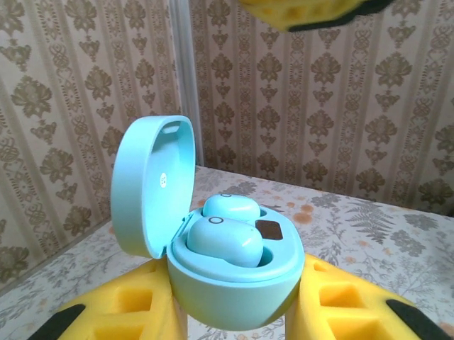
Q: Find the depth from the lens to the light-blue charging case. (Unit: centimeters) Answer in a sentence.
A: The light-blue charging case is at a depth of 6.4 cm.
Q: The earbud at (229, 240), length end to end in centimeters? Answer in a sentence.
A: At full length, the earbud at (229, 240) measures close to 2.0 cm.
